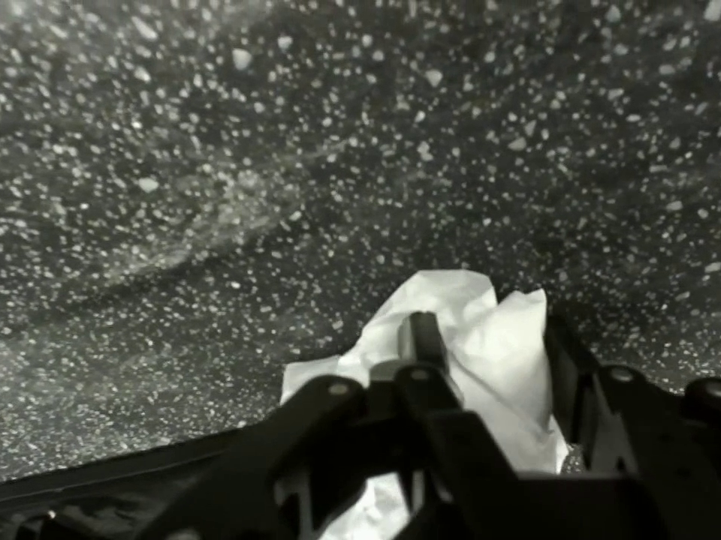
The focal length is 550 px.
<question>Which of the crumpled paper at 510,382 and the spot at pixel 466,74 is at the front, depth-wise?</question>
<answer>The spot at pixel 466,74.</answer>
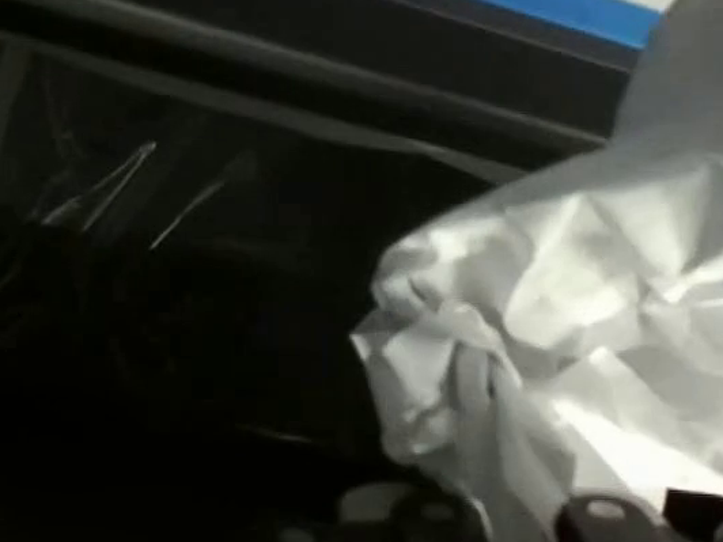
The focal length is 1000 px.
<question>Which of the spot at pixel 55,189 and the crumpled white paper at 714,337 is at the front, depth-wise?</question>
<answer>The crumpled white paper at 714,337.</answer>
